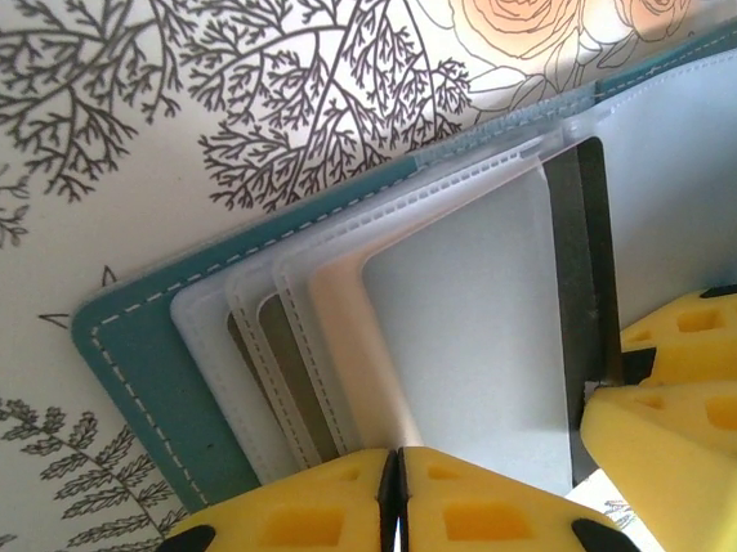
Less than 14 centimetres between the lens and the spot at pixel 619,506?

No

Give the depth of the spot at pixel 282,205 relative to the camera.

7.9 centimetres

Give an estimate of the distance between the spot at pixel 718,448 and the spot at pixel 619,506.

10.9 centimetres

